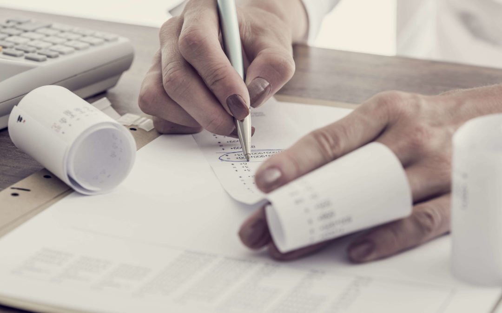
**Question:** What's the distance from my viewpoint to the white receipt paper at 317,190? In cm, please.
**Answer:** 39 cm

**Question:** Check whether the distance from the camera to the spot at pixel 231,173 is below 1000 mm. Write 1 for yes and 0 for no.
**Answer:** 1

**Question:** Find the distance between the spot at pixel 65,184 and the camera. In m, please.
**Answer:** 0.48 m

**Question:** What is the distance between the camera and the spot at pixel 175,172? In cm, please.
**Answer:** 50 cm

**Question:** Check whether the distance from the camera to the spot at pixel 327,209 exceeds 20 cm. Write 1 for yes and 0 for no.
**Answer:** 1

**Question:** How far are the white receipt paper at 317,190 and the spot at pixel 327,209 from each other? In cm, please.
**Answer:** 1 cm

